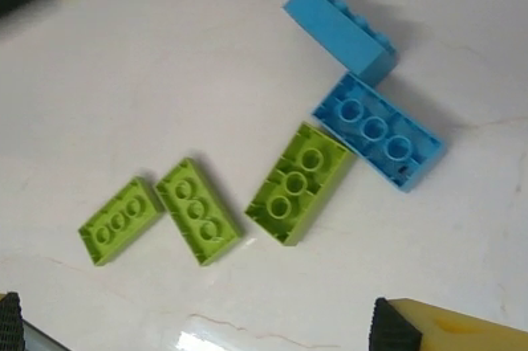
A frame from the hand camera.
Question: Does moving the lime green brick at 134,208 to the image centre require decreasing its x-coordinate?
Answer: no

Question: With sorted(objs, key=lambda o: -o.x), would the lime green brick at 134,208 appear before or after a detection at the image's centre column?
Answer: after

